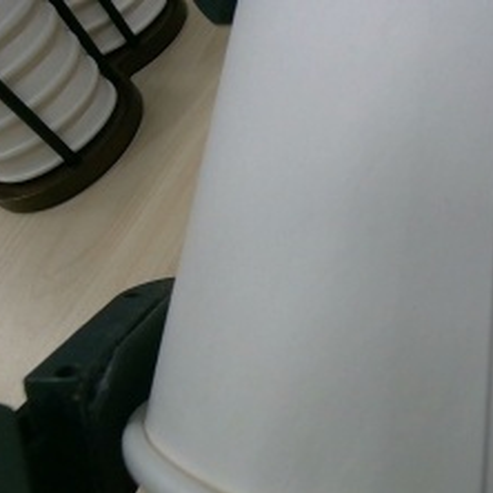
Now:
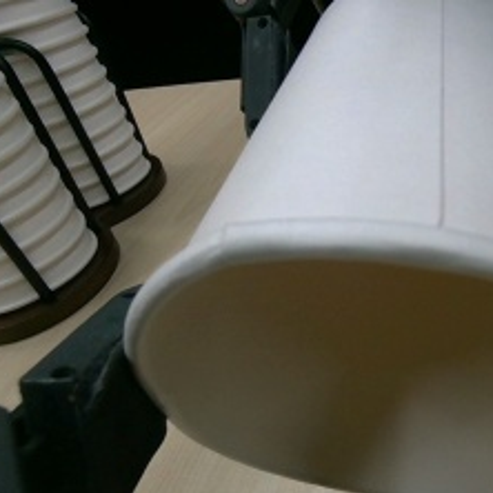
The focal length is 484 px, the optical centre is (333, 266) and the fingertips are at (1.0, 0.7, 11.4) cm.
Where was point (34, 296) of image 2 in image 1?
[58, 159]
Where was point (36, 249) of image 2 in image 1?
[47, 107]
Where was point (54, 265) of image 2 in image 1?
[71, 123]
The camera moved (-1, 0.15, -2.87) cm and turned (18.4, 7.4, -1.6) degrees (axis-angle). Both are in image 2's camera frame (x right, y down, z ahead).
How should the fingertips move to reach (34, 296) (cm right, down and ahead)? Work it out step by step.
In image 1: (58, 159)
Lens distortion: small
Corrected for the turn = (58, 159) rotated by (-18.4, -7.4, 1.6) degrees = (-23, 305)
Shift in x = -23 - 34 = -57 px
Pixels from centre = -23 - 333 = -356 px
Depth = (focal length · move right - pixels from centre · move ahead) / shift = (484 · (-1) - (-356) · (-2.87)) / (-57) = (-484 - 1021.72) / (-57) = -1505.72 / (-57) = 26.4 cm
Right of the camera ≈ -16.5 cm
Down from the camera ≈ 1.6 cm
From the fingertips = (right, down, depth) - fingertips = (-16.5, 1.6, 26.4) - (1.0, 0.7, 11.4) = (-17.5, 0.9, 15.0) cm
Between the fingers? no
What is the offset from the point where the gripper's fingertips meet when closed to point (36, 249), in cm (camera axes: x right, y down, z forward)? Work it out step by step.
In image 1: (47, 107)
Lens distortion: small
Corrected for the turn = (47, 107) rotated by (-18.4, -7.4, 1.6) degrees = (-23, 253)
Shift in x = -23 - 36 = -59 px
Pixels from centre = -23 - 333 = -356 px
Depth = (focal length · move right - pixels from centre · move ahead) / shift = (484 · (-1) - (-356) · (-2.87)) / (-59) = (-484 - 1021.72) / (-59) = -1505.72 / (-59) = 25.5 cm
Right of the camera = (x - centre x) · depth / focal length = (36 - 333) · 25.5 / 484 = -15.6 cm
Down from the camera = (y - centre y) · depth / focal length = (249 - 266) · 25.5 / 484 = -0.9 cm
From the fingertips = (right, down, depth) - fingertips = (-15.6, -0.9, 25.5) - (1.0, 0.7, 11.4) = (-16.6, -1.6, 14.1) cm
Between the fingers? no
